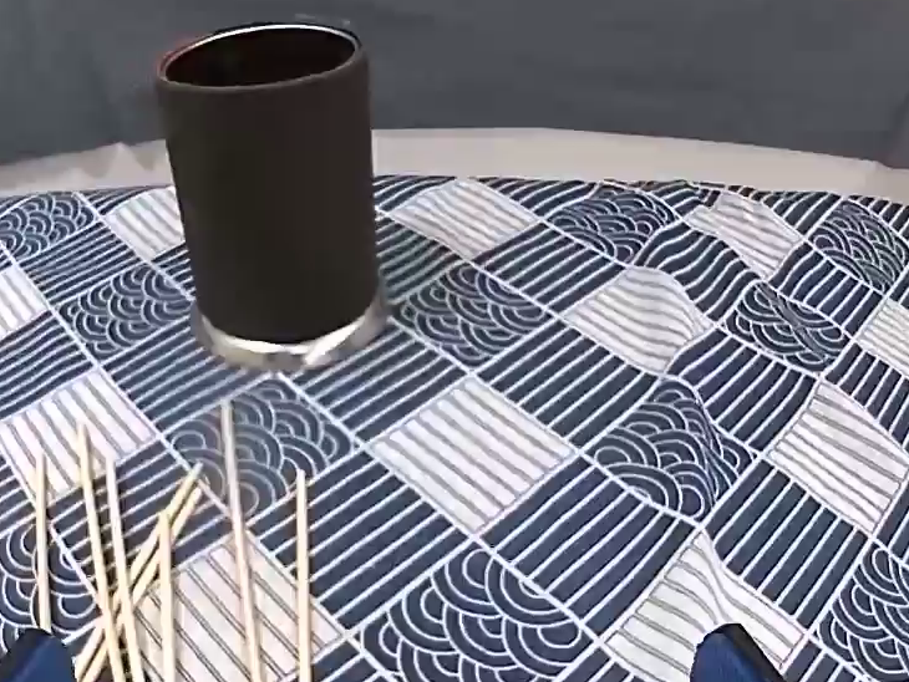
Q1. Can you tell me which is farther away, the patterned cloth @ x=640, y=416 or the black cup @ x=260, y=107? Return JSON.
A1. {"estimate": "patterned cloth"}

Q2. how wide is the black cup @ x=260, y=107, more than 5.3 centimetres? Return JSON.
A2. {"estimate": true}

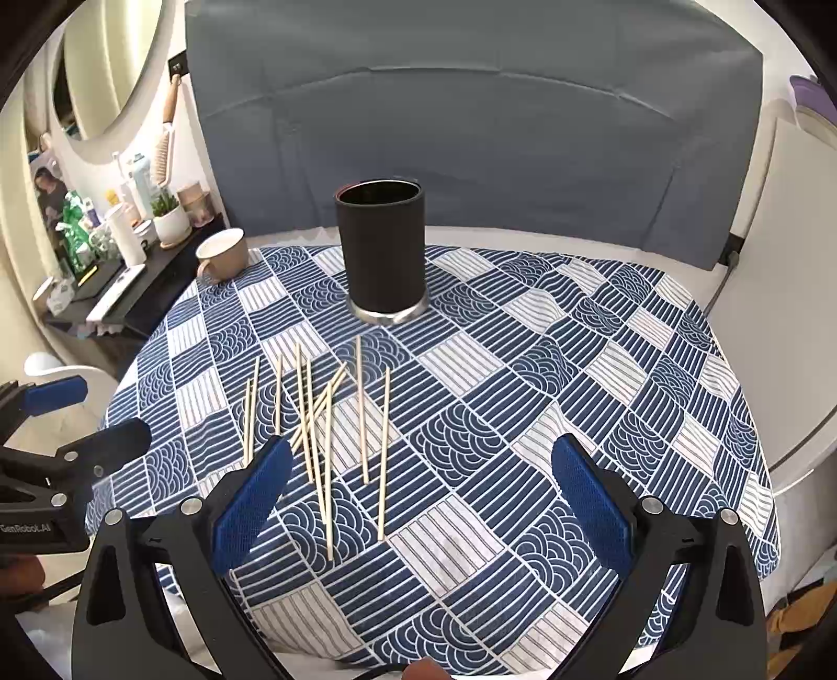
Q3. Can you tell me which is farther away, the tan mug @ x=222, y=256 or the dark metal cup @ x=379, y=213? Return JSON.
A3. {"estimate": "tan mug"}

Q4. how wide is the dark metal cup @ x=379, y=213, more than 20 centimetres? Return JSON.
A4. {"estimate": false}

